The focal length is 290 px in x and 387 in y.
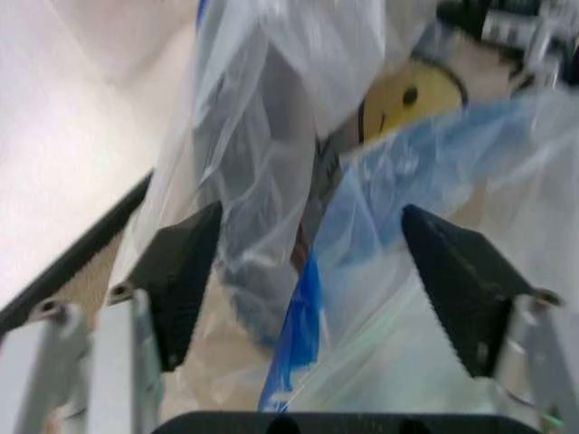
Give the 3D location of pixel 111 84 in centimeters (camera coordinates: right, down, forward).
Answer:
(-23.5, -13.4, 39.0)

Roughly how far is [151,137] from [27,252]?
0.228 metres

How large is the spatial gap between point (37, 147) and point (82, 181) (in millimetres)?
79

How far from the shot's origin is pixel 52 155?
391 mm

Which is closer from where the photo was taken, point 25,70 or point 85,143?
point 25,70

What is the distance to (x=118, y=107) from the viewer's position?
0.419 metres

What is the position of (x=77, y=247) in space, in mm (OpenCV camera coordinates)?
(-370, 38, 514)

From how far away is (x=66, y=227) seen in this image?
1.557ft

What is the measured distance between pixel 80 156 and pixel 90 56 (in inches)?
4.92

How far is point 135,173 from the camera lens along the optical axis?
512 mm

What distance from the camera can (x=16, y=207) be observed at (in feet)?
1.310

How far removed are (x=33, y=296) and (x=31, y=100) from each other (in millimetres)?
298

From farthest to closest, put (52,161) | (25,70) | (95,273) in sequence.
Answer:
(95,273), (52,161), (25,70)

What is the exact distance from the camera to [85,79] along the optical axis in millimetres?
365

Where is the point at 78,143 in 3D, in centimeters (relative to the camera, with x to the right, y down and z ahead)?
(-29.3, -7.9, 40.8)

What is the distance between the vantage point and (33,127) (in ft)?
1.165

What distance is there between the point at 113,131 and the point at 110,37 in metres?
0.119

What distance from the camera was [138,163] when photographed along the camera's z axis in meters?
0.504

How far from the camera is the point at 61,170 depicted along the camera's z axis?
1.352ft

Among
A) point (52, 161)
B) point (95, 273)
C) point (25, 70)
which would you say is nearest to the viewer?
point (25, 70)

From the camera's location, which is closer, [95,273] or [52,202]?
[52,202]

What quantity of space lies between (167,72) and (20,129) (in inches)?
7.40

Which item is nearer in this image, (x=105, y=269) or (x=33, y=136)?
(x=33, y=136)
